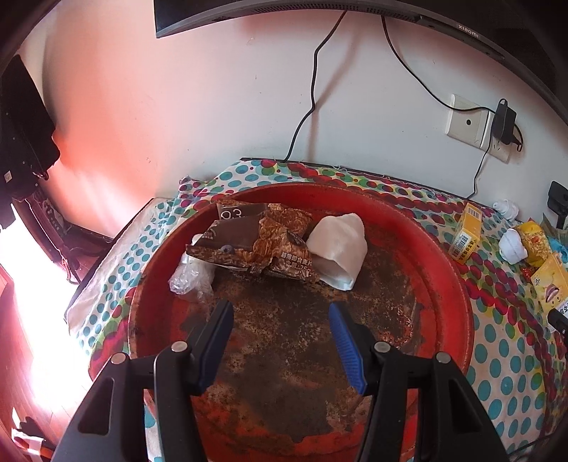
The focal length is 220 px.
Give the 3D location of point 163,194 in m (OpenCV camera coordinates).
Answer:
(-0.383, -0.166, 0.627)

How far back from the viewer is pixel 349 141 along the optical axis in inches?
14.45

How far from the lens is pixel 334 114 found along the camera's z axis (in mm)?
340

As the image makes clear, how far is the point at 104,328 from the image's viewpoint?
181 mm

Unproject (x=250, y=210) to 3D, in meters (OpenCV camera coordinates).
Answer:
(-0.032, -0.036, 0.228)

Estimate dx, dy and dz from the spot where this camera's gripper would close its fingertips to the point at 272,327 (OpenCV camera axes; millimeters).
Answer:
(-7, 41, 61)

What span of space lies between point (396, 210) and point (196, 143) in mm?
463

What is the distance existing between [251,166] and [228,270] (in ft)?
0.785

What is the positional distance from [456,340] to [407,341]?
53 millimetres

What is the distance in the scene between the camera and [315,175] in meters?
0.379

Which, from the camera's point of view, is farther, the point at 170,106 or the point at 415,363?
the point at 170,106

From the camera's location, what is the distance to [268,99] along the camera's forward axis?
351mm

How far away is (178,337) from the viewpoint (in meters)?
0.181

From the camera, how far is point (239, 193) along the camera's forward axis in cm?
27.6

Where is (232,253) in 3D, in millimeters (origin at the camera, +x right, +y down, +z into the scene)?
(-40, 8, 181)

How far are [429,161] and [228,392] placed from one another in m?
0.477

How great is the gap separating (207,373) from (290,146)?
1.340ft

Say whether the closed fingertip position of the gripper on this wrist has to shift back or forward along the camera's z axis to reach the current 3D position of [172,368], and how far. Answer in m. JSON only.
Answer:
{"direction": "back", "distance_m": 0.071}

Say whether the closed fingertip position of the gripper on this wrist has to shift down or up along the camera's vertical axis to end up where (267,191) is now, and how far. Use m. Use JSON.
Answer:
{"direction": "up", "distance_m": 0.105}

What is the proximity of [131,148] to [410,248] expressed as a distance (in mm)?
760

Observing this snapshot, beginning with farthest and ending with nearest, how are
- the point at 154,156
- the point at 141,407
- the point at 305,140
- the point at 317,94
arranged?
the point at 154,156 > the point at 305,140 > the point at 317,94 > the point at 141,407

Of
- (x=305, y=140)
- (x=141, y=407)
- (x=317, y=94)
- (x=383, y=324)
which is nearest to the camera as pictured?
(x=141, y=407)

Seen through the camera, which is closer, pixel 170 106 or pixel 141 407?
pixel 141 407

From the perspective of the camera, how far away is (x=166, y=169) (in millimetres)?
549

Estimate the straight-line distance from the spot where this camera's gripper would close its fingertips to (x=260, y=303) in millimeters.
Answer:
84

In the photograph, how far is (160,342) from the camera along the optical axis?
0.559 ft

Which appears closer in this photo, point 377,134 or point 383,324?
point 383,324
